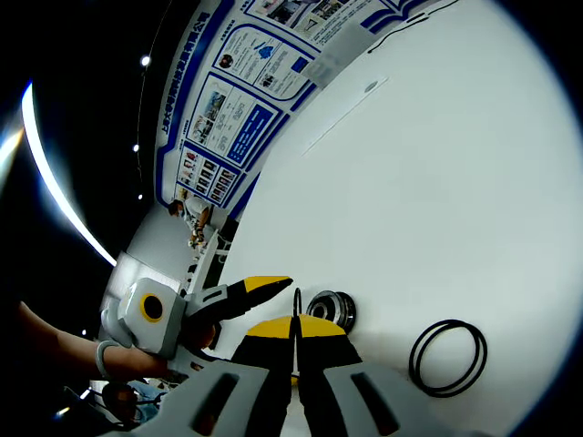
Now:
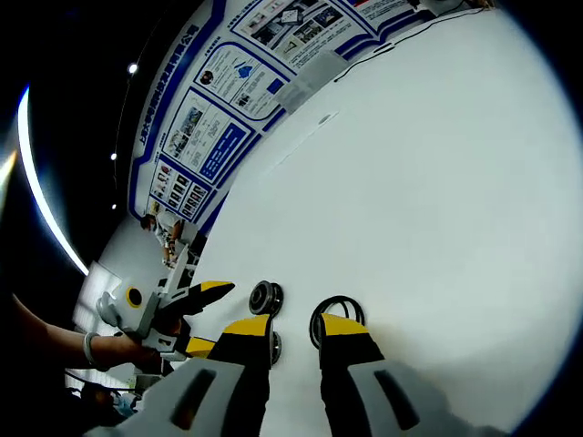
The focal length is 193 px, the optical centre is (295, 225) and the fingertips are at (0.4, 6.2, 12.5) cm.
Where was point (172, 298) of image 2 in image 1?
[204, 301]
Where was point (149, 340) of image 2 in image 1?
[177, 364]
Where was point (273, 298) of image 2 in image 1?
[345, 316]
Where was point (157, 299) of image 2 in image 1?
[183, 302]
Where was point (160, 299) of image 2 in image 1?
[187, 304]
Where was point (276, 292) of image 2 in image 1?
[348, 308]
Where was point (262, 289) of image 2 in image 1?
[328, 304]
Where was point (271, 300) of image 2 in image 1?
[343, 319]
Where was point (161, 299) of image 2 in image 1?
[188, 304]
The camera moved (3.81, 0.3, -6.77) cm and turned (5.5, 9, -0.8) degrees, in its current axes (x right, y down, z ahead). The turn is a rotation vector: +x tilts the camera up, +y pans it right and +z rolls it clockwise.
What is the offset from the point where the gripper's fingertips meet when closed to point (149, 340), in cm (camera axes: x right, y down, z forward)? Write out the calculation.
Match in image 1: (177, 364)
Lens distortion: too large to triangulate
Depth ~ 15.7 cm
Right of the camera ~ -18.2 cm
Down from the camera ~ 14.6 cm
From the fingertips = (right, down, depth) - fingertips = (-18.2, 14.6, 15.7) - (0.4, 6.2, 12.5) = (-18.6, 8.4, 3.2) cm
Between the fingers? no
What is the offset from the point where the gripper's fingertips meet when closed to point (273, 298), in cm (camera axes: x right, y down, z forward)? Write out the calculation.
Match in image 1: (345, 316)
Lens distortion: too large to triangulate
Depth ~ 19.1 cm
Right of the camera ~ -2.3 cm
Down from the camera ~ 7.7 cm
From the fingertips = (right, down, depth) - fingertips = (-2.3, 7.7, 19.1) - (0.4, 6.2, 12.5) = (-2.7, 1.5, 6.6) cm
Between the fingers? no
